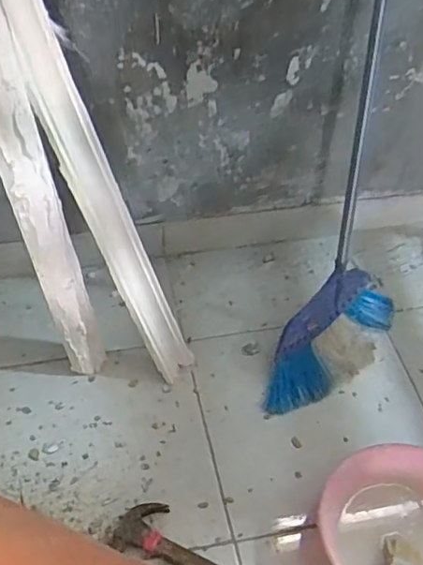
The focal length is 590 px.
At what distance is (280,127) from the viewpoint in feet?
3.69

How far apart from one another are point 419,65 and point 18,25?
67.6 cm

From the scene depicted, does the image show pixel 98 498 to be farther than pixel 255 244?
No

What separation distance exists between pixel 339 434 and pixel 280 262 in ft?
1.36

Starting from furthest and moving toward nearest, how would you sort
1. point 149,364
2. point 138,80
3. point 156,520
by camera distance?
1. point 149,364
2. point 138,80
3. point 156,520

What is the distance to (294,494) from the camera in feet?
3.10

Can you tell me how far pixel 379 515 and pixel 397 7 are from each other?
80.3 centimetres

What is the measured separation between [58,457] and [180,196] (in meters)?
0.55

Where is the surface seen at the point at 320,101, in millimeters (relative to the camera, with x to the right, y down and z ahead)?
(188, -306, 1107)

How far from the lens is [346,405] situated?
1.07m

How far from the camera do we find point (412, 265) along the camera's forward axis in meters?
1.33

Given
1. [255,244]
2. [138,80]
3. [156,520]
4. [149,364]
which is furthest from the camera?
[255,244]

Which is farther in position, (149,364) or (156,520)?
(149,364)

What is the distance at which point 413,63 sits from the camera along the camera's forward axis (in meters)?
1.09

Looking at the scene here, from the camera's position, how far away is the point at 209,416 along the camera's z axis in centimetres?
104.0

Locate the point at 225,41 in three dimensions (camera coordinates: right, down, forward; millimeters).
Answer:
(18, -364, 990)

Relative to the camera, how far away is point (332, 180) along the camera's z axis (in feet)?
4.06

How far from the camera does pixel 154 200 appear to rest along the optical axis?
1170mm

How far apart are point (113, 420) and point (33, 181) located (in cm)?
42.8

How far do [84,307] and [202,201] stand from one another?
347mm

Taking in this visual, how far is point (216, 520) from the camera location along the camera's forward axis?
2.989 feet

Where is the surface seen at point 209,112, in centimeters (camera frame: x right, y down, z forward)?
(-0.7, -28.3, 107.8)

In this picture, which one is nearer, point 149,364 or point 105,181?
point 105,181
